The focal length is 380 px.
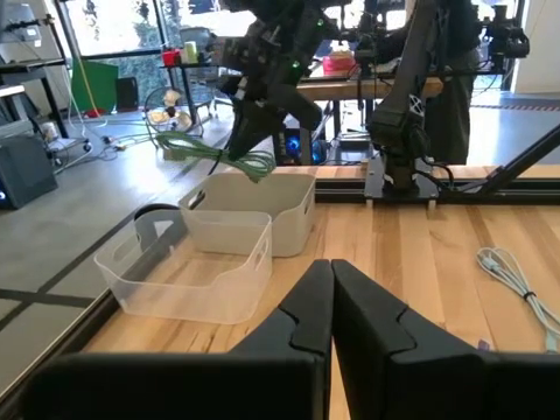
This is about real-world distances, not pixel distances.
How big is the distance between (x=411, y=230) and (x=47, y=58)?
4.294m

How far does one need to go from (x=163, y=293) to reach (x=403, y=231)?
36.2 cm

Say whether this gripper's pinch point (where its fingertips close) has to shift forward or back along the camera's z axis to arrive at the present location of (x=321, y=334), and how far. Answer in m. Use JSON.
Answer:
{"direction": "back", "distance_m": 0.045}

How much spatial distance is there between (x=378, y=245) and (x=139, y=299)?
0.334m

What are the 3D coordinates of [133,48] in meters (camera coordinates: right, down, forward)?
(-1.672, -1.851, 4.406)

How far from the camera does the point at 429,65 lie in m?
0.605

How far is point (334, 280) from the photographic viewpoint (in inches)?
3.50

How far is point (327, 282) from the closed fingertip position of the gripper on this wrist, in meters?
0.022

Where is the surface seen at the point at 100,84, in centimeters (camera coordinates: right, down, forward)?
(-207.2, -145.4, 447.4)

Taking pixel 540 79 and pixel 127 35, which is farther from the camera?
pixel 127 35

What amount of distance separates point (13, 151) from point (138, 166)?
971 millimetres

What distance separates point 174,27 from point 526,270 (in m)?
4.602

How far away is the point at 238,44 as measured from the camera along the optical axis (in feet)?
1.420

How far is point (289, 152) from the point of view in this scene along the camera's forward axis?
8.555 ft

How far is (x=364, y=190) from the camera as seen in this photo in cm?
68.2

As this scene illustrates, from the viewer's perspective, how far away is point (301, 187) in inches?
24.34

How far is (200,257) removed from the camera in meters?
0.584

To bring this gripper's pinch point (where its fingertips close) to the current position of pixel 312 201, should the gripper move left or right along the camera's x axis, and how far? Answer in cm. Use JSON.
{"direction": "right", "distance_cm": 3.6}

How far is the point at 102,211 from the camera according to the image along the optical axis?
2.789m

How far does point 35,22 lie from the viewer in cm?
355.5

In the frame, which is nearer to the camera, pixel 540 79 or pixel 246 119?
pixel 246 119

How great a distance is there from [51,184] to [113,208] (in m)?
0.927

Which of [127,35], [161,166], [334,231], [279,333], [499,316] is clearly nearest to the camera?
[279,333]

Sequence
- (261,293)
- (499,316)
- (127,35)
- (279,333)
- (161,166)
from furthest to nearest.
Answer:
(127,35) > (161,166) > (261,293) > (499,316) > (279,333)

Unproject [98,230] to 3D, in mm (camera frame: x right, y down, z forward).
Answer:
(-1184, 135, 2519)

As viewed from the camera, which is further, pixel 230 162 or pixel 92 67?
pixel 92 67

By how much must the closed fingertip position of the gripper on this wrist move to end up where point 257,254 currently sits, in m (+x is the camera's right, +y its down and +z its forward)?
(-0.042, 0.034, 0.349)
